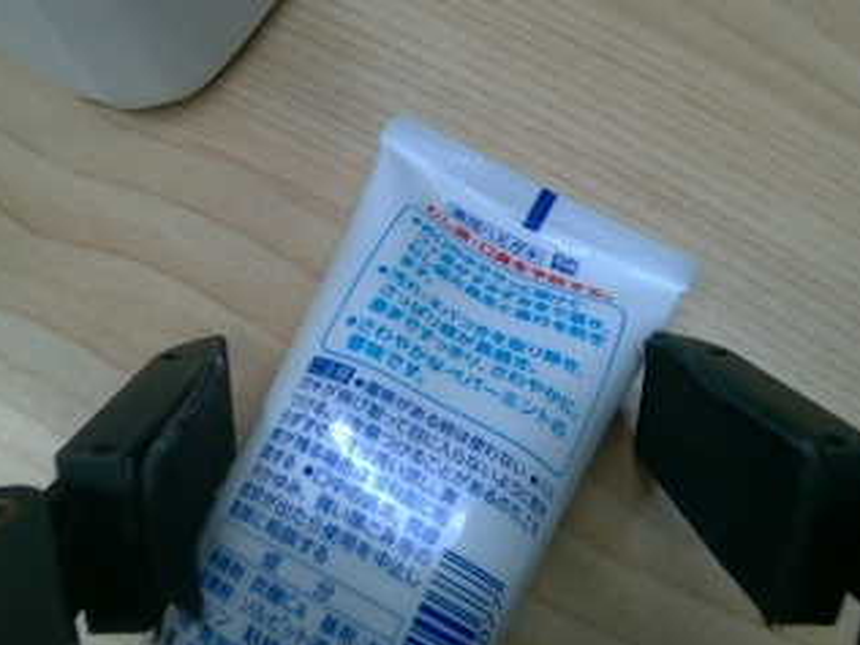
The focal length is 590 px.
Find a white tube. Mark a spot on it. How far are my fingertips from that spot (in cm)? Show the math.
Where the fingertips would meet: pixel (435, 360), depth ~ 11.2 cm
White tube: pixel (453, 423), depth ~ 8.6 cm
Forward = object depth - fingertip depth = 8.6 - 11.2 = -2.6 cm
Right of the fingertips ~ 0.1 cm
Down from the fingertips ~ 0.8 cm
Distance = sqrt(forward**2 + right**2 + down**2) = sqrt((-2.6)**2 + 0.1**2 + 0.8**2) = 2.7 cm
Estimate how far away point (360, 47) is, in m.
0.127
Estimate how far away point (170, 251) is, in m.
0.114
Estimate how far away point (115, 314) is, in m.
0.111
